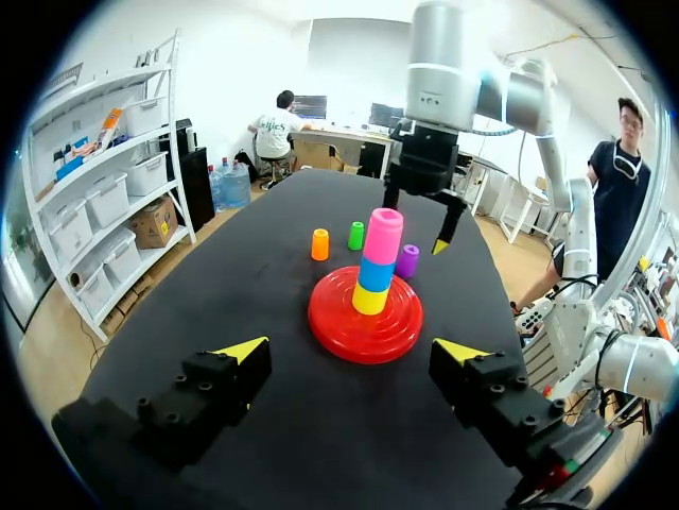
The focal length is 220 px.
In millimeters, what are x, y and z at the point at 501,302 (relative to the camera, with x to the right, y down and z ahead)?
(315, 88, 382)

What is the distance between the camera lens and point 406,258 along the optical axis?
1.279 feet

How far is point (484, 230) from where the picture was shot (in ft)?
7.576

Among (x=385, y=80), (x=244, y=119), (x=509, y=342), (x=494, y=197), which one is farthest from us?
(x=494, y=197)

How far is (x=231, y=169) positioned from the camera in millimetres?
1878

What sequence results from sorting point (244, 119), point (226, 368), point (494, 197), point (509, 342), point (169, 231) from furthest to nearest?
point (494, 197) → point (244, 119) → point (169, 231) → point (509, 342) → point (226, 368)

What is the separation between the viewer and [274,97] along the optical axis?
244.7 cm

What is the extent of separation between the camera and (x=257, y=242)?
1.456 feet

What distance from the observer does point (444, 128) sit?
0.729 ft

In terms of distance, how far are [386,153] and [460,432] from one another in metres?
2.614

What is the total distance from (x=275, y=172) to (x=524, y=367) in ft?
8.501

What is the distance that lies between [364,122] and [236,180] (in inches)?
75.92

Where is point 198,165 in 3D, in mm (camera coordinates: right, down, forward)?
(-1236, -774, 1407)

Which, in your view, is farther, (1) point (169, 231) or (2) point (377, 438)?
(1) point (169, 231)

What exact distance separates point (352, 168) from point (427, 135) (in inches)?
84.93

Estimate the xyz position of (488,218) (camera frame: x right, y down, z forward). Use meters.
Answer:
(1.957, -0.584, 2.687)

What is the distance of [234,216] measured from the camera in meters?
0.524

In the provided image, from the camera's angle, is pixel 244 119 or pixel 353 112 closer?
pixel 244 119

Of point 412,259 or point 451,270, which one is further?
point 451,270

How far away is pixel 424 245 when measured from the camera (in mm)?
515

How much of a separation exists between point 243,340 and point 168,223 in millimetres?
1541

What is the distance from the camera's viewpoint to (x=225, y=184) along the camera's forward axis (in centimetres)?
179.7

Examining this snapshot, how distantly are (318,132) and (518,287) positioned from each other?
98.57 inches
